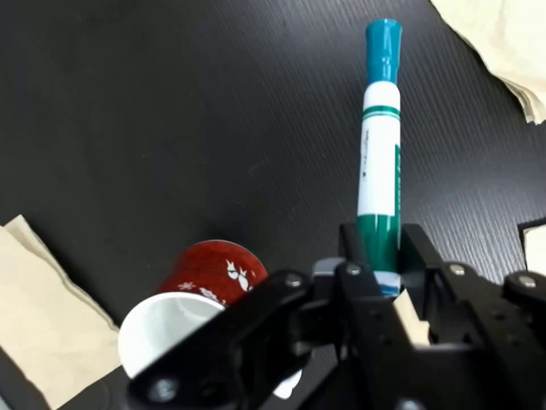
* **the mug at (216, 267) depth value (centimeters):** 32
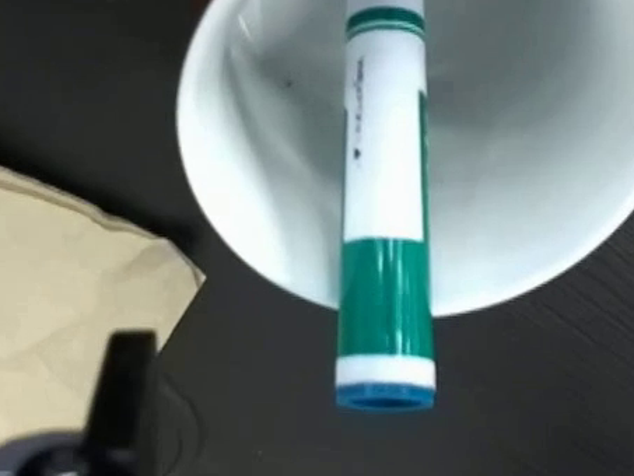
* **the marker at (386, 164) depth value (centimeters):** 20
